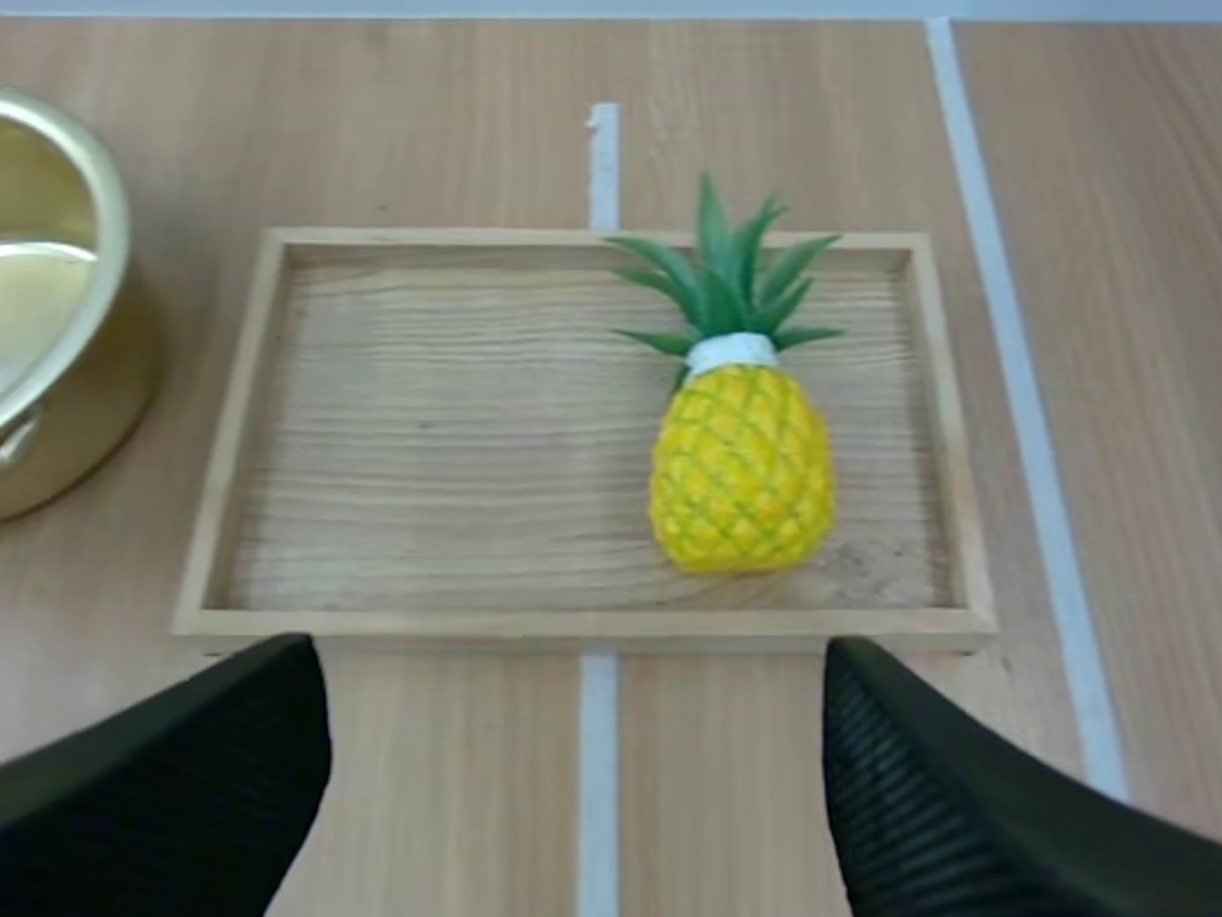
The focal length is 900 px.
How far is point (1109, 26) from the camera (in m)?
0.44
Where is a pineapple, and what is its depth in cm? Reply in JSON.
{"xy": [744, 467], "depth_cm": 26.0}
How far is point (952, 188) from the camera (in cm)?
39.2
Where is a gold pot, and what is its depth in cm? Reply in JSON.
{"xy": [40, 308], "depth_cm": 34.5}
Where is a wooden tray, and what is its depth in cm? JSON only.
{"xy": [430, 467], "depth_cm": 31.9}
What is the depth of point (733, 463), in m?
0.26
